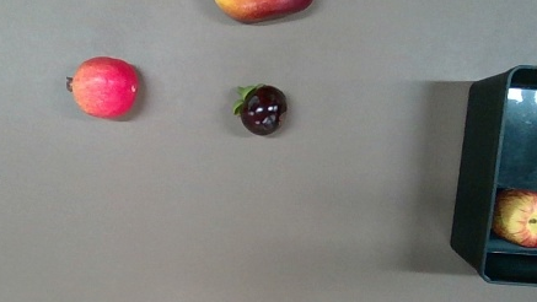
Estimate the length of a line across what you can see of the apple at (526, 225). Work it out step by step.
True span ≈ 6.5 cm
Endpoints: (524, 245), (532, 192)
Apparent span = √((532 − 524)² + (245 − 192)²) = 54 px
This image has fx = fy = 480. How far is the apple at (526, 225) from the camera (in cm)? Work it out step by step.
Depth = focal length × true span ÷ apparent span = 480 × 6.5 ÷ 54 = 57.8 cm
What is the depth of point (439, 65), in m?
0.604
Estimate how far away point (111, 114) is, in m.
0.585
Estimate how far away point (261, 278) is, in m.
0.653
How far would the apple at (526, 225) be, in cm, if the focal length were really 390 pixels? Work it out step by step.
Depth = focal length × true span ÷ apparent span = 390 × 6.5 ÷ 54 = 46.9 cm
